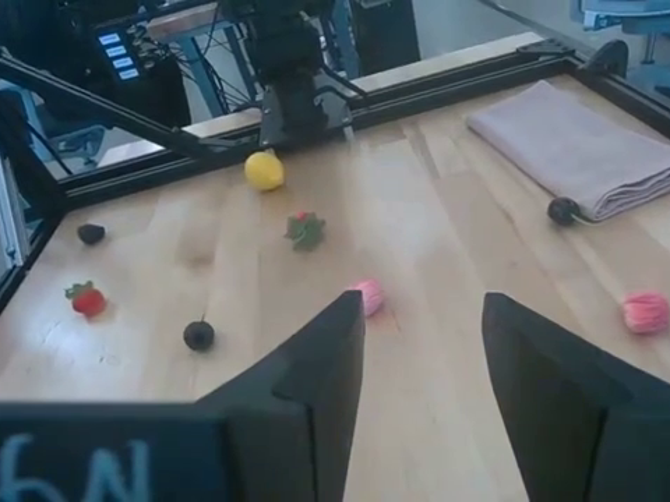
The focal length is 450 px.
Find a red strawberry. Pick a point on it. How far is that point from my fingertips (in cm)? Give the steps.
Where the fingertips would meet: at (423, 328), depth ≈ 10.9 cm
Red strawberry: at (88, 299), depth ≈ 43.4 cm
Ahead = object depth − fingertip depth = 43.4 − 10.9 = 32.5 cm
Right of the fingertips ≈ -29.2 cm
Down from the fingertips ≈ 2.7 cm
Straight-line distance = √(ahead² + right² + down²) = √(32.5² + (-29.2)² + 2.7²) = 43.8 cm
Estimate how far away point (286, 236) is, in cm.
43.8
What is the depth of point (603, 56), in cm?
55.8
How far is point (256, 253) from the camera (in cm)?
45.7
